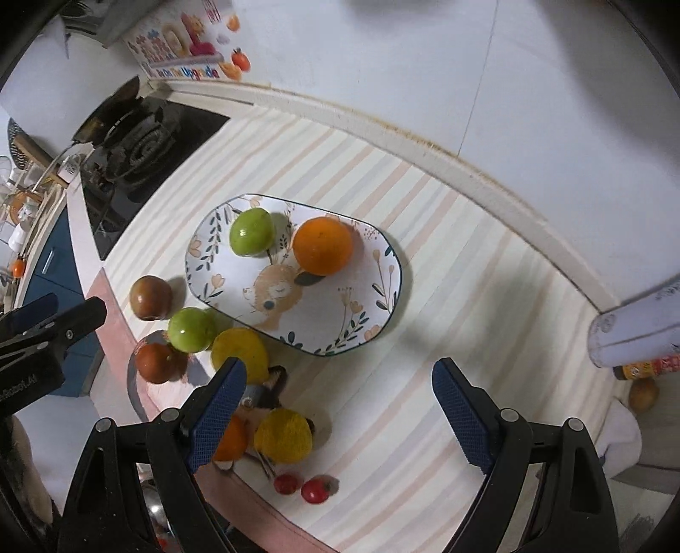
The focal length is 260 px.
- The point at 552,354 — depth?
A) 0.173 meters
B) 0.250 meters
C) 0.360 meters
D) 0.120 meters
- B
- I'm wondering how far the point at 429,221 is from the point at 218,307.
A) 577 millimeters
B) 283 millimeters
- B
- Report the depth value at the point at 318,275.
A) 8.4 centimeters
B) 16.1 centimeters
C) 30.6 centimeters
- C
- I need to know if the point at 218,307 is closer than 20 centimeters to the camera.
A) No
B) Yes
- A
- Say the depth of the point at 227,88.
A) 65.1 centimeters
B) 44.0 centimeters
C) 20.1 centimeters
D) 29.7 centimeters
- B
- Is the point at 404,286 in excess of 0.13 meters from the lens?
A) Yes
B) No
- A
